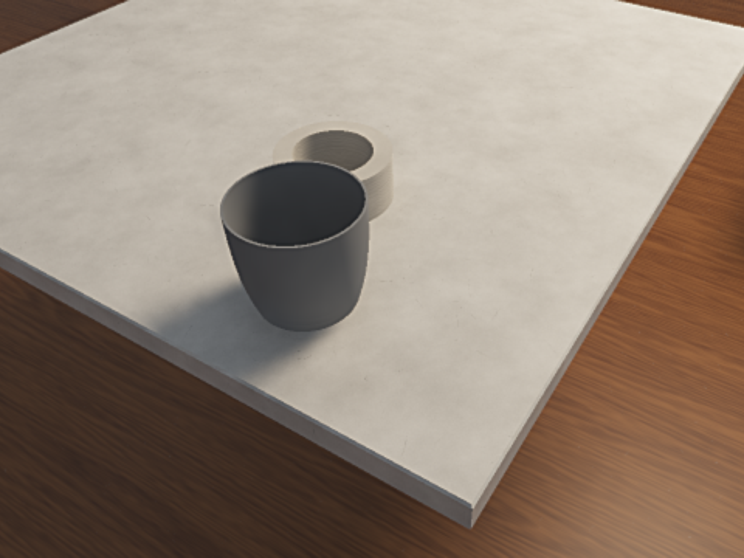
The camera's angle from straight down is 47 degrees.
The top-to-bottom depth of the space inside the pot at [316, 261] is 0.090 meters.
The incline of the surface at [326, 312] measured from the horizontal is 78 degrees.
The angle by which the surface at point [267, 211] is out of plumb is 4 degrees.
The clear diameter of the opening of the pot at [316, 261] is 0.104 meters.
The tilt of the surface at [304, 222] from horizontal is 82 degrees.
